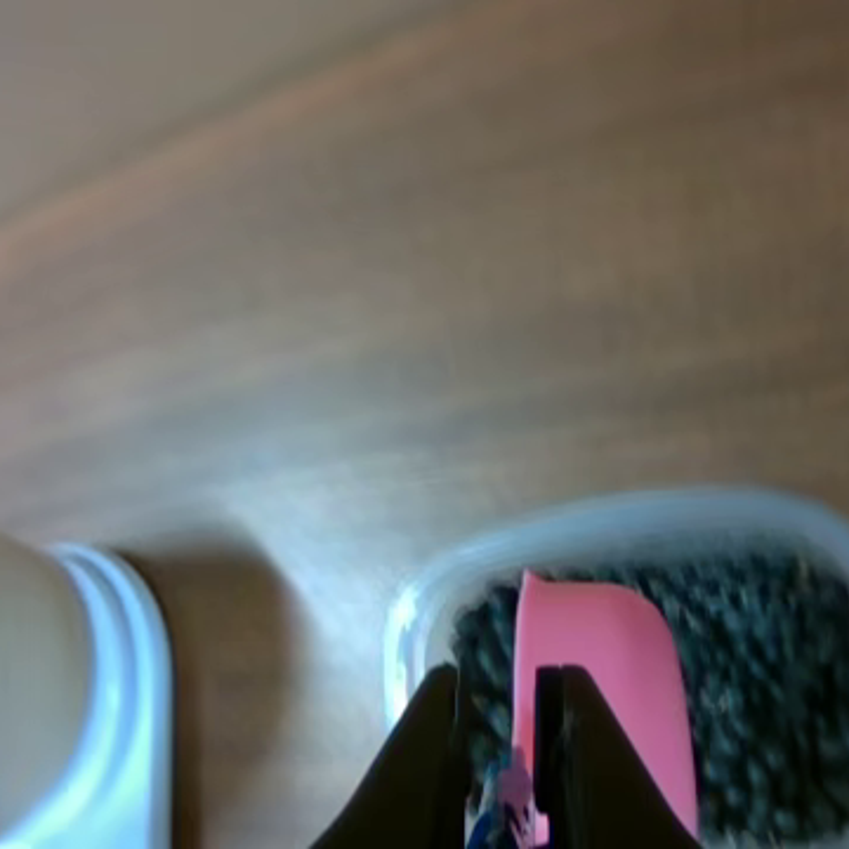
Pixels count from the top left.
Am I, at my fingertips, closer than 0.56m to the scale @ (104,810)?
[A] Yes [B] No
A
